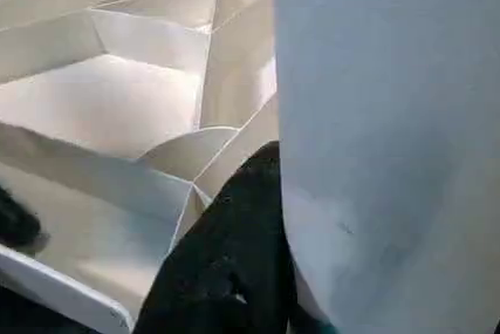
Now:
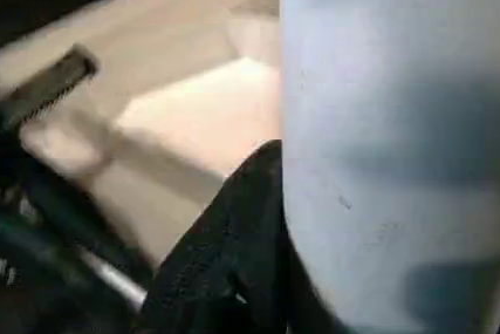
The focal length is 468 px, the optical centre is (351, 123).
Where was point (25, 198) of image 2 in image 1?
out of view
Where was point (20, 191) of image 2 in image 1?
out of view
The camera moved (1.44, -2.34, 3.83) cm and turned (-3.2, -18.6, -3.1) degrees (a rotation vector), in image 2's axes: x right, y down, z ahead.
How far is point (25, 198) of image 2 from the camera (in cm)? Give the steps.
In image 1: out of view, so can't triangulate
Estimated depth ≈ 17.7 cm
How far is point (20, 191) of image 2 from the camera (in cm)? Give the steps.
In image 1: out of view, so can't triangulate
Estimated depth ≈ 17.7 cm
